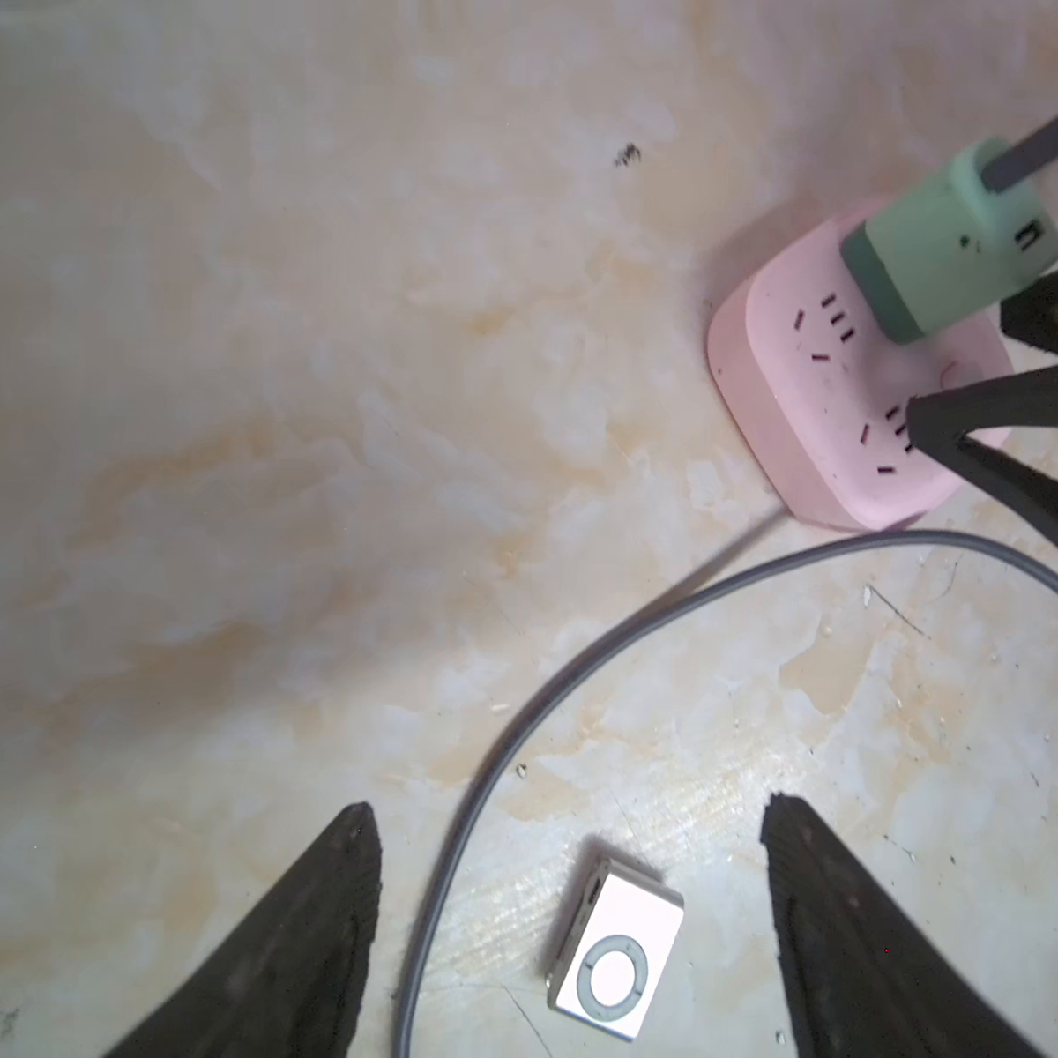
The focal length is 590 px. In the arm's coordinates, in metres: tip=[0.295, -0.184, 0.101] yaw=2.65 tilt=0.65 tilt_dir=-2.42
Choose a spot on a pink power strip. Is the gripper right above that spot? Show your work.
Pink power strip: pixel (815, 376)
Where the gripper would land: (488, 724)
Error right in the picture ≈ 0.100 m
Error up in the picture ≈ 0.103 m
Picture right, in the arm's axes = (cos(yaw), sin(yaw)) = (cos(2.65), sin(2.65)) = (-0.882, 0.472)
Picture up, in the arm's axes = (-sin(yaw), cos(yaw)) = (-0.472, -0.882)
Move = error right × picture right + error up × picture up = 0.100 × (-0.882, 0.472) + 0.103 × (-0.472, -0.882) = (-0.137, -0.044) m
Target = tip + move = (0.295, -0.184) + (-0.137, -0.044) = (0.158, -0.228) m
Length of the move = √((-0.137)² + (-0.044)²) = 0.144 m
Lined up (within 0.02 m)? 0.144 ≥ 0.02, so no
